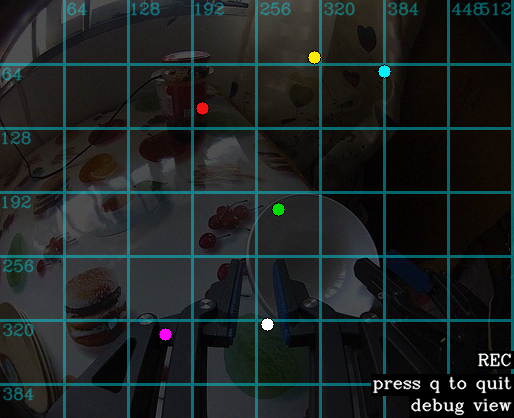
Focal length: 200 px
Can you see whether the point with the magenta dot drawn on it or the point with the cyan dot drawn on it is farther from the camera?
The point with the cyan dot drawn on it
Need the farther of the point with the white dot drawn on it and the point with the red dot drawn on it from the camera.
The point with the red dot drawn on it
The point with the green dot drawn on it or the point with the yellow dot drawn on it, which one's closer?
The point with the green dot drawn on it
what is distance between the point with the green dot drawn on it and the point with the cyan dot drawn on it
Approx. 39.0 cm
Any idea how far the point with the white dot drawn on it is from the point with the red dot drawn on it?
Approx. 29.2 cm
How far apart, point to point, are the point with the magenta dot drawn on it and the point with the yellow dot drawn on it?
Approx. 42.1 cm
